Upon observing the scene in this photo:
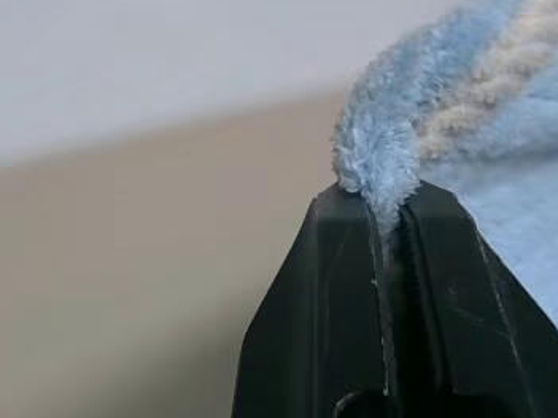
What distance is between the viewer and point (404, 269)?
7.9cm

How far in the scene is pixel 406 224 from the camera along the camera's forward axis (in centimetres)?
8.0

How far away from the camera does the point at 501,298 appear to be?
69 mm

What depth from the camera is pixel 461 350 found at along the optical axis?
0.063m

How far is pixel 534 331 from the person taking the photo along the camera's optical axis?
6.6 cm

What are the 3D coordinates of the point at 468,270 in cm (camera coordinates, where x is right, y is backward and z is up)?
(2.1, -7.1, -0.7)

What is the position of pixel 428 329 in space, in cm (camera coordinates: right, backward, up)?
(1.5, -6.6, -1.2)

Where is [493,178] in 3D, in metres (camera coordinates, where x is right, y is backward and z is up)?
(0.038, -0.111, 0.005)

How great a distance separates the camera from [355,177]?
0.285 ft

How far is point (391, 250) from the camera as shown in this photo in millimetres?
82

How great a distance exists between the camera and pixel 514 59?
0.095 m

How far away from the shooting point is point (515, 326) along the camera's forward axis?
0.066 m
